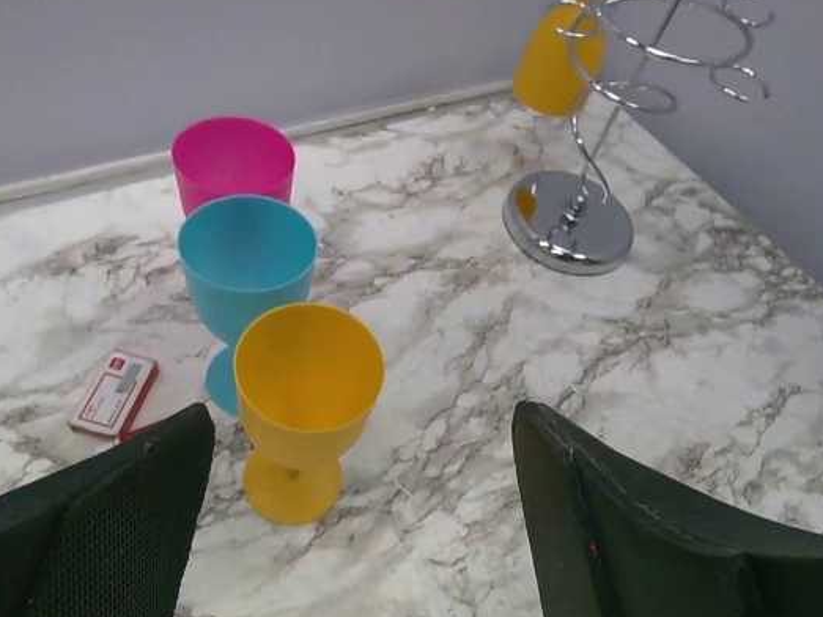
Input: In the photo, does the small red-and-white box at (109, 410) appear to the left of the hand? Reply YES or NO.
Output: YES
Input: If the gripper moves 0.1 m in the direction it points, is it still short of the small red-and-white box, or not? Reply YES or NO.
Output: YES
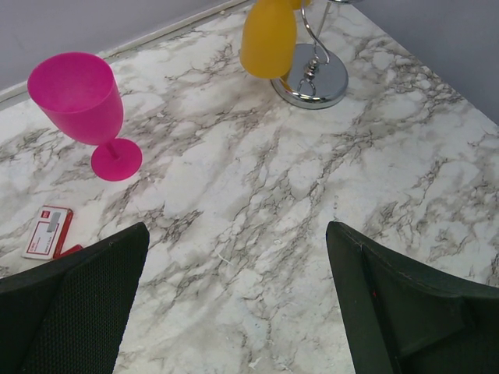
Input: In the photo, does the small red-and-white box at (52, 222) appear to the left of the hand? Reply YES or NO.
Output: YES
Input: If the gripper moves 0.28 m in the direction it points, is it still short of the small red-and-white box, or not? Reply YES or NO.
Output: NO
